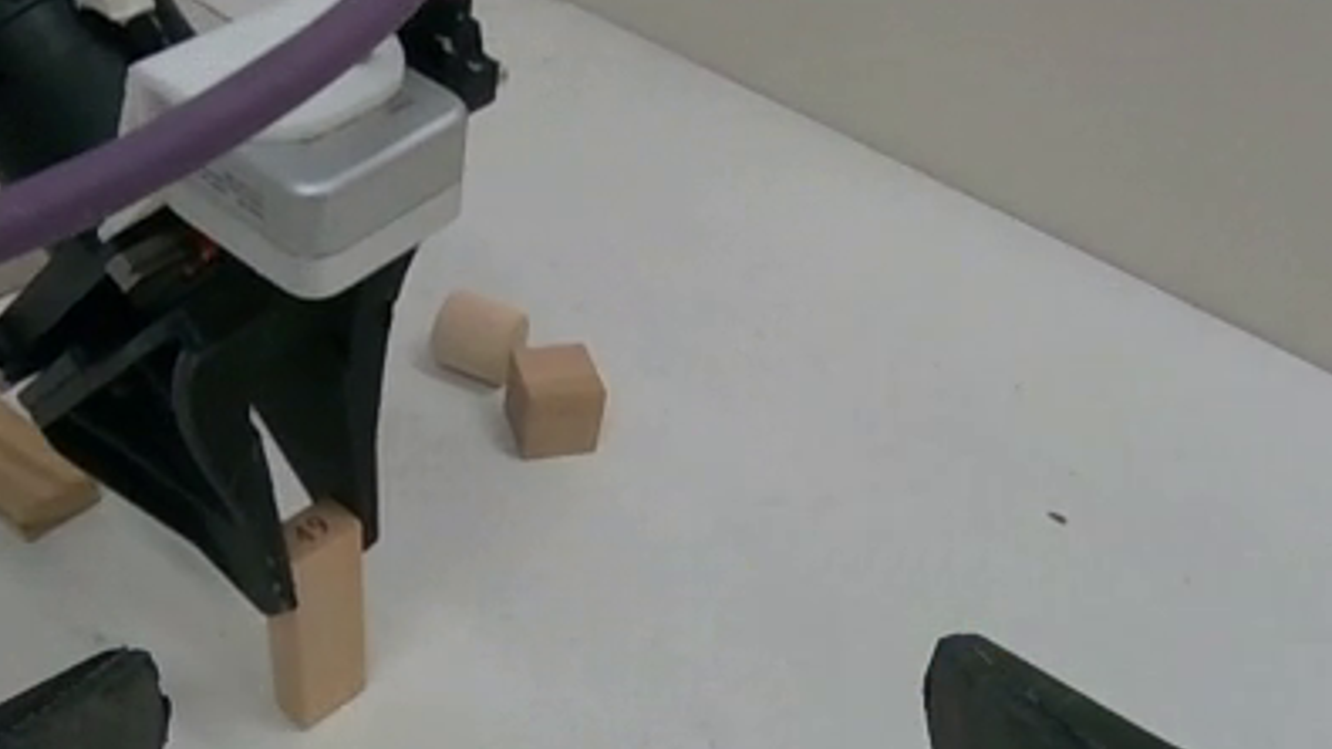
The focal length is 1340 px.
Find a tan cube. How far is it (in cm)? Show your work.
Location: (558, 389)
Endpoints: (556, 345), (556, 453)
Apparent size = 453 - 345 = 108 px
Actual size ≈ 4.0 cm
Distance from the camera = focal length * actual size / apparent size = 1340 * 4.0 / 108 = 49.6 cm
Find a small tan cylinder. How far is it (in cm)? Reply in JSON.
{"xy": [473, 328], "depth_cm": 51.4}
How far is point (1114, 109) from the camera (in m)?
0.610
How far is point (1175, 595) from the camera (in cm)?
49.1
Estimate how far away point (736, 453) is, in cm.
51.7
